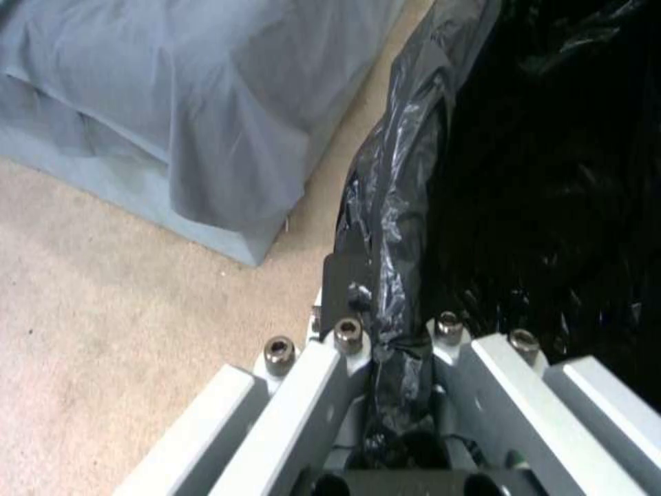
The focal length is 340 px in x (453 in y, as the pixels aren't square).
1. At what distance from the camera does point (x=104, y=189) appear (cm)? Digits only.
68.8
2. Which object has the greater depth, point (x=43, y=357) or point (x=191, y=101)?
point (x=43, y=357)
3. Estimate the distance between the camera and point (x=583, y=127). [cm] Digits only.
18.6
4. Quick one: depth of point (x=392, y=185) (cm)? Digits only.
10.5
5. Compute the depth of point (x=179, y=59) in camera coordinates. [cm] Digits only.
34.5
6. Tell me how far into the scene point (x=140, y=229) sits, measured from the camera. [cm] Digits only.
68.3
